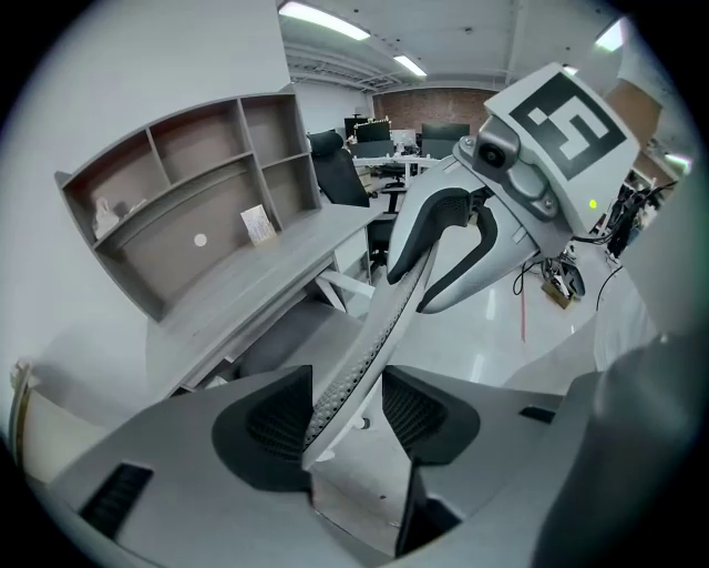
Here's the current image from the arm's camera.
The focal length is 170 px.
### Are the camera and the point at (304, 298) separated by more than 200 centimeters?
no

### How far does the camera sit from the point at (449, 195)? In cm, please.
10.5 centimeters

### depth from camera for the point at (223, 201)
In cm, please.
53.6 centimeters

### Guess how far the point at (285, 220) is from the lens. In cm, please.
77.1 centimeters

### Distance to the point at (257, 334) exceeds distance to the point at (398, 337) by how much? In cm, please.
64.1 centimeters

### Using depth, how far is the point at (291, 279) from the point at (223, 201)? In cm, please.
49.2 centimeters

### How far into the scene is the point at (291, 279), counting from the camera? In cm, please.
44.0 centimeters

